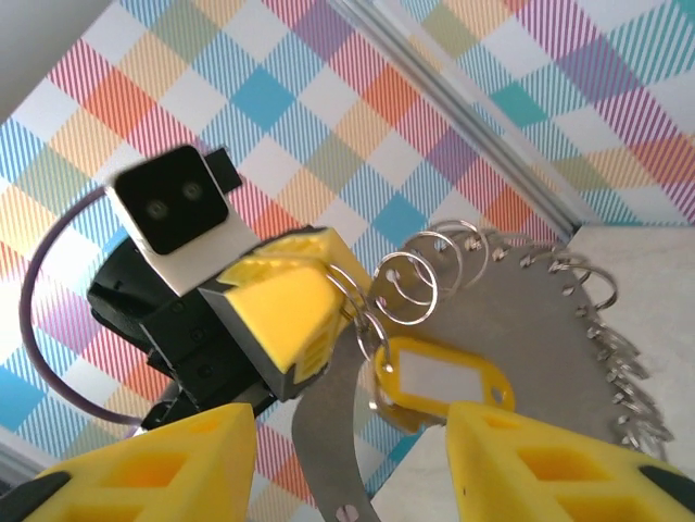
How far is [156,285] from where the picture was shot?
0.848ft

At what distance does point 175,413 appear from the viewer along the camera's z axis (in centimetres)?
29.3

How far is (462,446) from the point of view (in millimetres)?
81

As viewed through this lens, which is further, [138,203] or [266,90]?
[266,90]

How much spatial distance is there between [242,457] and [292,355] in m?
0.062

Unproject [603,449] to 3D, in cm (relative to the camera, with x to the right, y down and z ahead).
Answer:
(4.2, 3.0, 6.7)

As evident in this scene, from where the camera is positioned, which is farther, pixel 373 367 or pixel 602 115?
pixel 602 115

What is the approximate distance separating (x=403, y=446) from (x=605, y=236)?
0.583 metres

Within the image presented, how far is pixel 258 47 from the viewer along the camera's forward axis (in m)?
0.770

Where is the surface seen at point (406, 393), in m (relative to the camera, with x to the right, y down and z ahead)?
(0.021, 0.043, 0.139)

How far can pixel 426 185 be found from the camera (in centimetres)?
86.3

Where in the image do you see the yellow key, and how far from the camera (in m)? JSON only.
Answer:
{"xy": [440, 381], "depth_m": 0.143}

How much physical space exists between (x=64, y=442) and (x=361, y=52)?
35.46 inches

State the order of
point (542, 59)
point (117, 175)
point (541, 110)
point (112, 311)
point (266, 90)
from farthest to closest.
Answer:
point (266, 90) > point (541, 110) > point (542, 59) > point (112, 311) > point (117, 175)

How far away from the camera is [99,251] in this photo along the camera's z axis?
745mm

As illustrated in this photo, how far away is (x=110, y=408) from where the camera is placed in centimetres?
77.1

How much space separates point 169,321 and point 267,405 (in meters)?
0.061

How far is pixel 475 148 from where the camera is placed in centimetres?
87.8
